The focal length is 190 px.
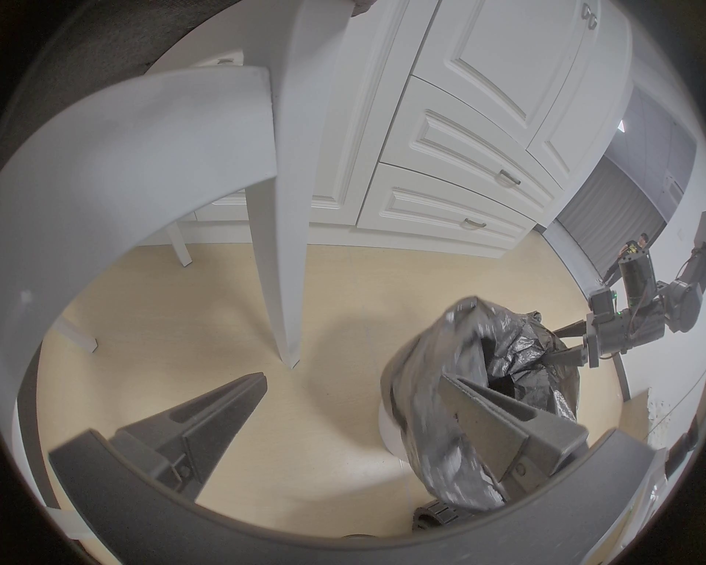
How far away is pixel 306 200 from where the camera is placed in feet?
0.290

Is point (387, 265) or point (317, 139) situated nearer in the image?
point (317, 139)

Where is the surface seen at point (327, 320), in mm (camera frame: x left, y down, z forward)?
(57, 81, 416)

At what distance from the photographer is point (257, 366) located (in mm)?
319

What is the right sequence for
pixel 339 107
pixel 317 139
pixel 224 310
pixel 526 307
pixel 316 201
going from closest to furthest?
pixel 317 139, pixel 339 107, pixel 224 310, pixel 316 201, pixel 526 307

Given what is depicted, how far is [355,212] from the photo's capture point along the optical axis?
0.459 metres

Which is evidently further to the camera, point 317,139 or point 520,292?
point 520,292

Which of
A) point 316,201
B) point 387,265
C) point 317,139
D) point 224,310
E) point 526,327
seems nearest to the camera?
point 317,139

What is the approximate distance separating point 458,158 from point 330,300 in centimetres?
45.6

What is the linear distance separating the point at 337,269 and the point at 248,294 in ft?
0.764

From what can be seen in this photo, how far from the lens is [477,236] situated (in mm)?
619

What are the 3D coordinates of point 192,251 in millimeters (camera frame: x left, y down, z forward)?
(432, -87, 415)

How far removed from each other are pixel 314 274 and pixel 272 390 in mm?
285

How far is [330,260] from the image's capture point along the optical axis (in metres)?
0.517

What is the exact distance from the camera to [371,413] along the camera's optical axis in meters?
0.318

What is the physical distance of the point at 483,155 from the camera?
35.4 cm

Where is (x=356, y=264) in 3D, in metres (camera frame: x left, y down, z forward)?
(-0.011, -0.053, 0.536)

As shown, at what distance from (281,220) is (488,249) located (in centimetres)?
89.4

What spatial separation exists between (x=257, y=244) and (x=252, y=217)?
1.9 cm

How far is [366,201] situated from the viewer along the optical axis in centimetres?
43.6

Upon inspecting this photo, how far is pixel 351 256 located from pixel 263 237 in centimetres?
45.6

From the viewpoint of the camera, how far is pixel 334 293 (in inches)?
18.15

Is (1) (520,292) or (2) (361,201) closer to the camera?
(2) (361,201)
